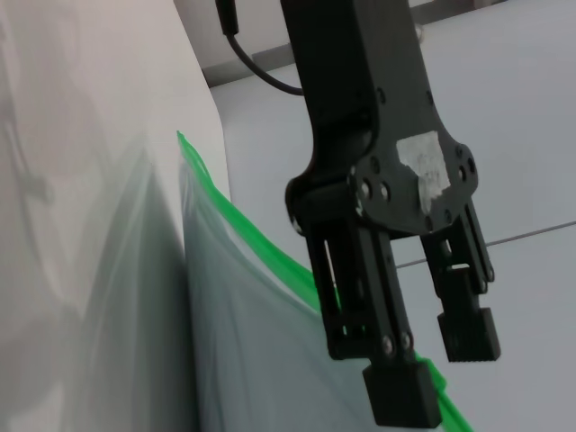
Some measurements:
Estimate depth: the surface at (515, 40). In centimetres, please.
Roughly 72.8 centimetres.

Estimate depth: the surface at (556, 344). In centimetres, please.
Roughly 44.1 centimetres.

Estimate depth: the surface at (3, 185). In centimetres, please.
Roughly 20.1 centimetres.

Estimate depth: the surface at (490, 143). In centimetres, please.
Roughly 61.2 centimetres.

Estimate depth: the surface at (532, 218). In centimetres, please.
Roughly 53.0 centimetres.

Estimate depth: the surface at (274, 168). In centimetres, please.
Roughly 69.6 centimetres.

